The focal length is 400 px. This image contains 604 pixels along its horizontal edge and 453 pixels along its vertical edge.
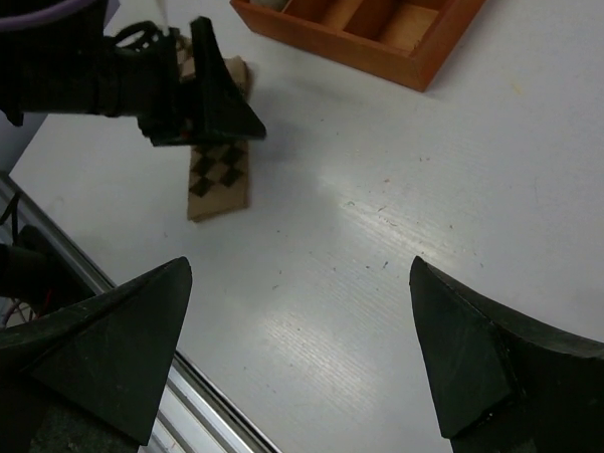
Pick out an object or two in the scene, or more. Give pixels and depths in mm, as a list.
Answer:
- table [300,268]: 376 mm

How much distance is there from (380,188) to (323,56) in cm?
18.2

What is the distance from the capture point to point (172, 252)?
1.494 ft

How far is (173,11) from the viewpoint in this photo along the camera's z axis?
0.60 metres

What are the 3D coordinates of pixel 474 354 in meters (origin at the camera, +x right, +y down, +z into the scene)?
(0.039, 0.029, 0.088)

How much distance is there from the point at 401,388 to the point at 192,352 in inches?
8.34

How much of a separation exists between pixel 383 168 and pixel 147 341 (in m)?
0.30

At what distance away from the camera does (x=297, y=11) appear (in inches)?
17.04

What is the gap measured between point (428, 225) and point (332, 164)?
0.12 metres

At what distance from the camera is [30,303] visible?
51.0 centimetres

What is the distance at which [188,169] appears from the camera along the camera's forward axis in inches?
19.03

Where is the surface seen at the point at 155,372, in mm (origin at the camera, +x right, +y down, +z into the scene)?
(-43, 43, 118)

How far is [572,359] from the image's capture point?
57mm

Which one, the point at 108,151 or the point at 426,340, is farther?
the point at 108,151

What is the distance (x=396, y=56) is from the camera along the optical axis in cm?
34.8

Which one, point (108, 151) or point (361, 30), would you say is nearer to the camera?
point (361, 30)

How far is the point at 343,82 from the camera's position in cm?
41.9
